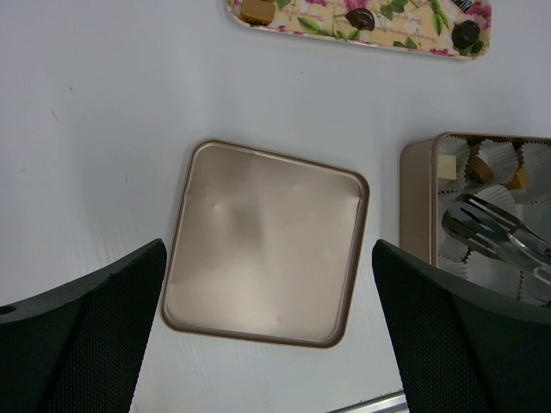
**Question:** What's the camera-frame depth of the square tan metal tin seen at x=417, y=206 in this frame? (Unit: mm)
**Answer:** 345 mm

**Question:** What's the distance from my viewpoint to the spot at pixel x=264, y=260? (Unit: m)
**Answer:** 0.341 m

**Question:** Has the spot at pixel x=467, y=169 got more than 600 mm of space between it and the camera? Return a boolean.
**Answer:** false

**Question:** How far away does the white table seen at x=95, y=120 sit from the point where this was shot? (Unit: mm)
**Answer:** 307 mm

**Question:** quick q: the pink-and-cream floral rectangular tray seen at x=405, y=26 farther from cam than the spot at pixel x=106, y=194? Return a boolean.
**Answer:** true

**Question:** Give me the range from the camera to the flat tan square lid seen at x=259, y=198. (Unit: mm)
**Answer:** 340 mm

